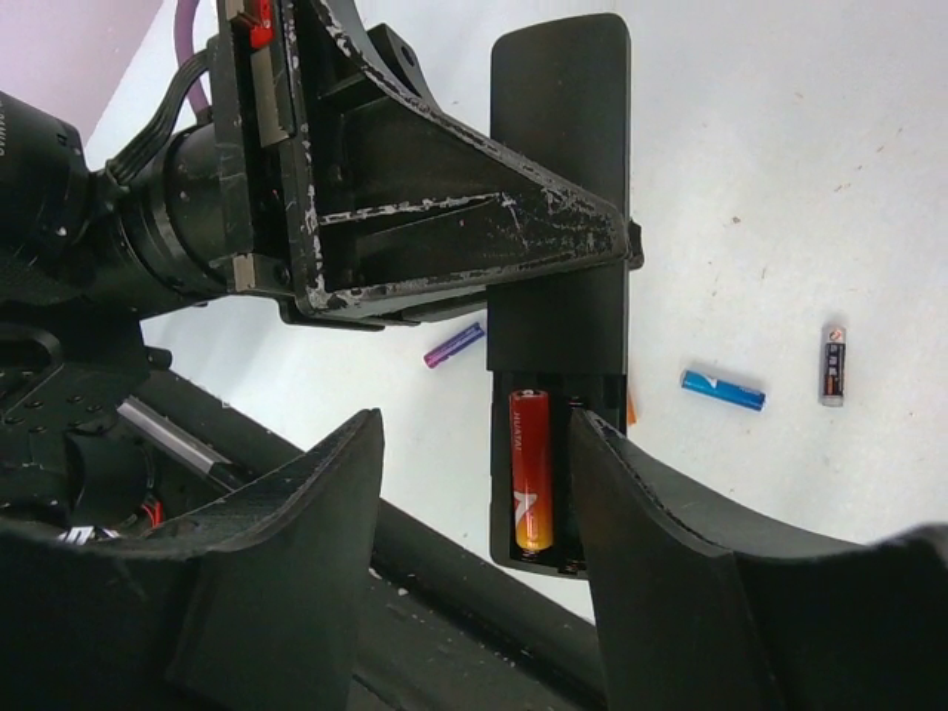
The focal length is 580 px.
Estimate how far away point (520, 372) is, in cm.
15.6
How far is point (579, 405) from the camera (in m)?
0.152
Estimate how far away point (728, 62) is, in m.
0.364
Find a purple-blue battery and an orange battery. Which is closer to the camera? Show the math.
Purple-blue battery: at (708, 385), depth ~ 31.9 cm
Orange battery: at (531, 455), depth ~ 15.1 cm
Comparison: 15.1 < 31.9
Answer: orange battery
